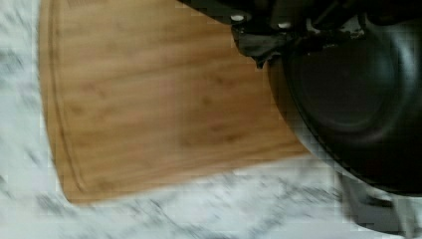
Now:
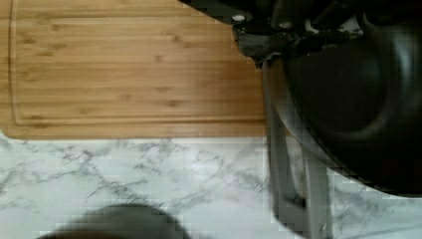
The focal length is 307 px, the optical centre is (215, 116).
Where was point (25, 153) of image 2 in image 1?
[95, 218]
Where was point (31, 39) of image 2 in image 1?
[79, 107]
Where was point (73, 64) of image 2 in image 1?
[126, 122]
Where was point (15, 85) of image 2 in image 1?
[73, 154]
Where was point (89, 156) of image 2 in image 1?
[158, 207]
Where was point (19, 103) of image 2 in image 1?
[81, 170]
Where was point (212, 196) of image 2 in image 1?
[284, 216]
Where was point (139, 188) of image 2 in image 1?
[214, 226]
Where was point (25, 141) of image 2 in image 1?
[93, 207]
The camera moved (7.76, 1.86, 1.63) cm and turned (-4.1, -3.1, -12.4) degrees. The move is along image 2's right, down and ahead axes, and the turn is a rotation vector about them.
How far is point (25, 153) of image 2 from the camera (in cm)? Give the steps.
In image 1: (95, 218)
Lens distortion: small
Corrected for the turn = (95, 218) rotated by (4.1, 3.1, 12.4) degrees = (100, 167)
Parallax in x = 100 - 25 = 75 px
Pixels from centre = 100 - 215 = -115 px
Depth = (focal length * move right - pixels from centre * move ahead) / parallax = (307 * 7.76 - (-115) * 1.63) / 75 = (2382.32 - (-187.45)) / 75 = 2569.77 / 75 = 34.3 cm
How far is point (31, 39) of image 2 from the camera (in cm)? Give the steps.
In image 1: (79, 107)
Lens distortion: small
Corrected for the turn = (79, 107) rotated by (4.1, 3.1, 12.4) degrees = (105, 59)
Parallax in x = 105 - 31 = 74 px
Pixels from centre = 105 - 215 = -110 px
Depth = (focal length * move right - pixels from centre * move ahead) / parallax = (307 * 7.76 - (-110) * 1.63) / 74 = (2382.32 - (-179.3)) / 74 = 2561.62 / 74 = 34.6 cm
